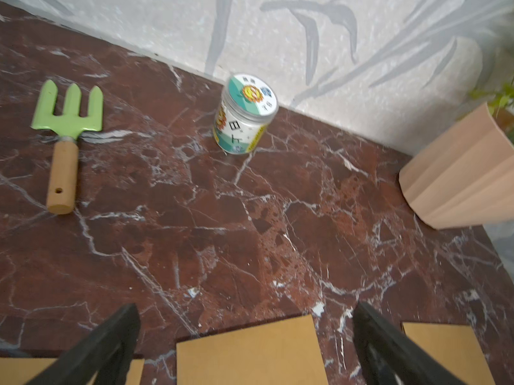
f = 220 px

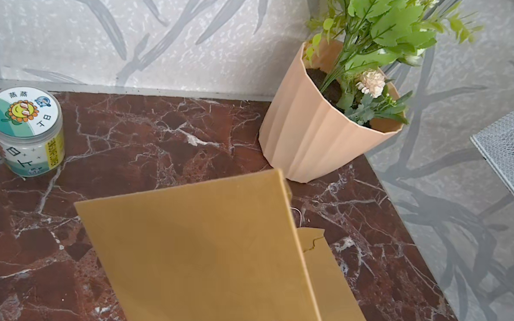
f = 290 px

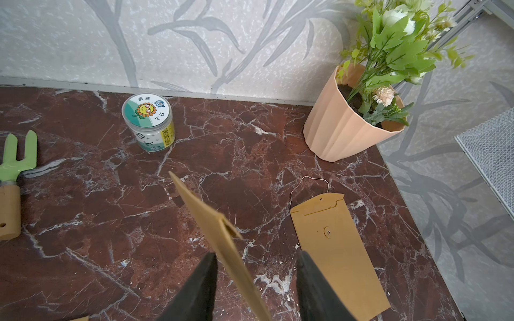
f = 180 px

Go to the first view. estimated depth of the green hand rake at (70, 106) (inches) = 10.7
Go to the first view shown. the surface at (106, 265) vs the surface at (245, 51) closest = surface at (106, 265)
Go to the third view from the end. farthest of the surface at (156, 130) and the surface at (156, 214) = surface at (156, 130)
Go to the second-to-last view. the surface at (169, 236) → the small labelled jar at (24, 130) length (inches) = 11.4
